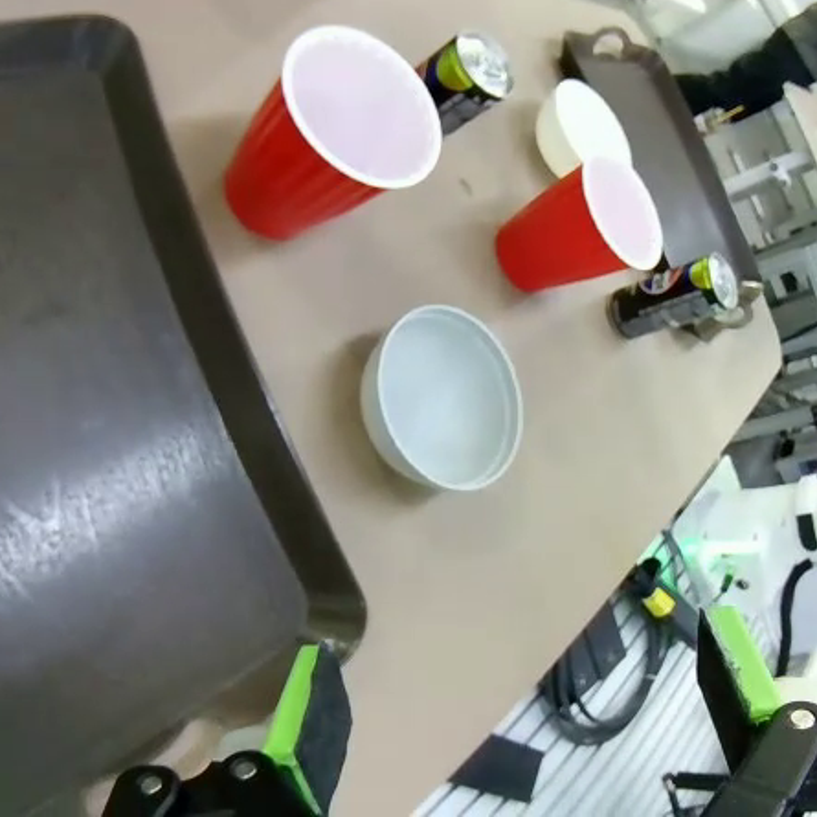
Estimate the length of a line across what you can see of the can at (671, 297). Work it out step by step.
Actual span ≈ 5.9 cm
Opposite edges: (665, 264), (678, 327)
Span in the image = √((678 - 665)² + (327 - 264)²) = 64 px
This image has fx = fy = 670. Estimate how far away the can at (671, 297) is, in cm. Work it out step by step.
Distance from the camera = focal length · actual span / span in the image = 670 · 5.9 / 64 = 61.8 cm
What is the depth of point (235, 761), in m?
0.087
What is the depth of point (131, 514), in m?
0.300
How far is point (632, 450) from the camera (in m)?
0.604
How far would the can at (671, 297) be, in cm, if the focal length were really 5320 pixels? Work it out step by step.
Distance from the camera = focal length · actual span / span in the image = 5320 · 5.9 / 64 = 490.4 cm
